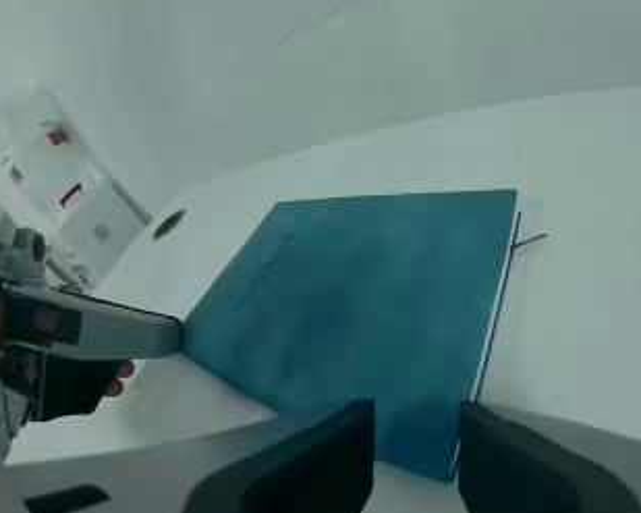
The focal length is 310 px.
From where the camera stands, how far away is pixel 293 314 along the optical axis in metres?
0.180

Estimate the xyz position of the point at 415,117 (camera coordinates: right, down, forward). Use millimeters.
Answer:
(158, -247, 504)

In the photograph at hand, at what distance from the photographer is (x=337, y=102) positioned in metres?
0.557

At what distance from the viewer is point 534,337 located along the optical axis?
0.112m

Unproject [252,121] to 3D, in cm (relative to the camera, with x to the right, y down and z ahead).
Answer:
(-16.1, -29.3, 68.3)

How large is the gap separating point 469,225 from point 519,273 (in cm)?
3.6

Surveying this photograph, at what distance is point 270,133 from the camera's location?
2.250 ft

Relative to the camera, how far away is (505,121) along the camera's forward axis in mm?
239

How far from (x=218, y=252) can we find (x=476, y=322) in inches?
10.47

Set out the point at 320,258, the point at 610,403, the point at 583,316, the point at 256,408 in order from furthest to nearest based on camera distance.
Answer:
the point at 320,258 > the point at 256,408 > the point at 583,316 > the point at 610,403

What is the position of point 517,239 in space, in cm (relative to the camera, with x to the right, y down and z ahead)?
(10.8, -0.9, 15.0)

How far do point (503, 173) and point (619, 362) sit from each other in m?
0.153

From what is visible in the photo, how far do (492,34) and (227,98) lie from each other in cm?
55.1

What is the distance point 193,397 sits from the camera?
0.658 ft

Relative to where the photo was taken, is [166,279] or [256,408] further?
[166,279]

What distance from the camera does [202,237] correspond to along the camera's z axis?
0.379 meters

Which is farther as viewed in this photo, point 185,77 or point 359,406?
point 185,77

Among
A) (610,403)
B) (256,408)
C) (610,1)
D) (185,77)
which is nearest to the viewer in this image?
(610,403)

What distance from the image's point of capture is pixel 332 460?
83 millimetres

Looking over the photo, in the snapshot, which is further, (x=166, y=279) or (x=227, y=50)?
(x=227, y=50)

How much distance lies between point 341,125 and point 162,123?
0.539 metres

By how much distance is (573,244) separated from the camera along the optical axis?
128 millimetres

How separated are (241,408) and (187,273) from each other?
0.639ft
